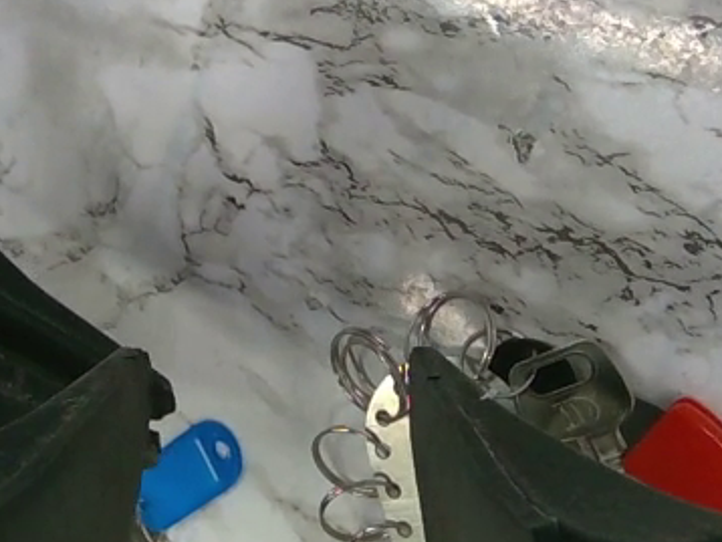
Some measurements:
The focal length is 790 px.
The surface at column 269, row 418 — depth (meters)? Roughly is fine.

0.23

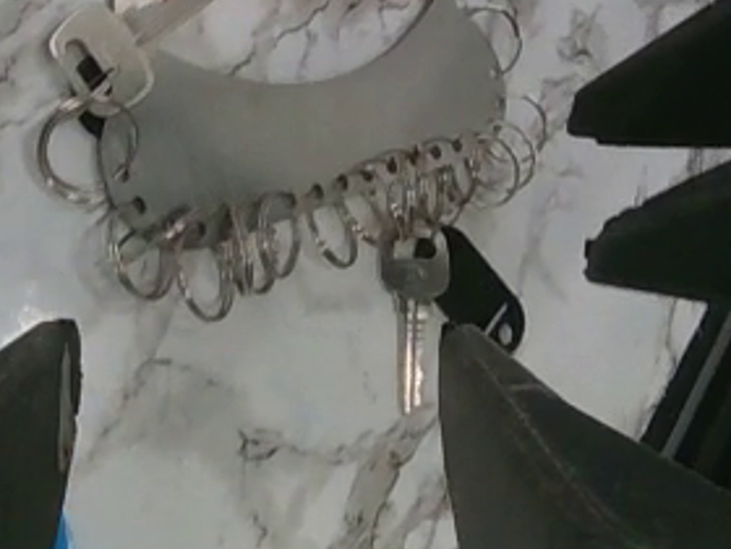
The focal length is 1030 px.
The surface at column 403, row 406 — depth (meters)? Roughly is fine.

0.30

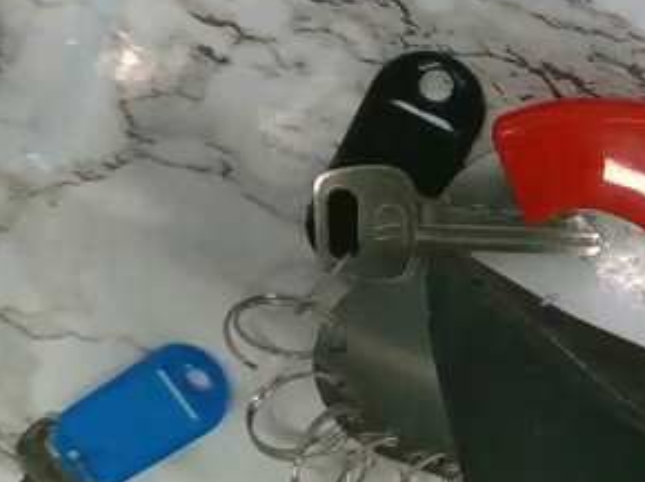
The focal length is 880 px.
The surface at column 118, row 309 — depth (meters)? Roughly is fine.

0.20

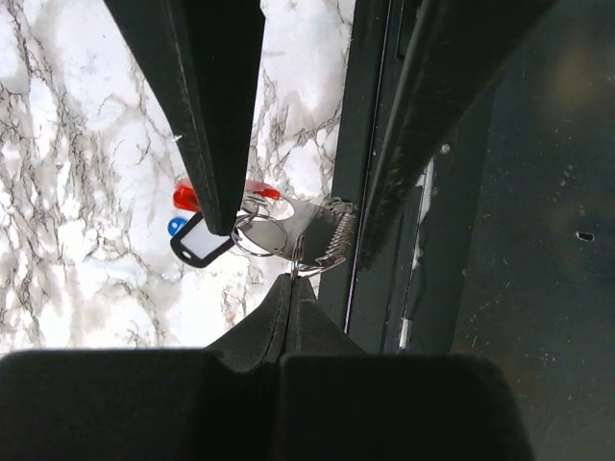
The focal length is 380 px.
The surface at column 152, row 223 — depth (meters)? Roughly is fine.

0.39

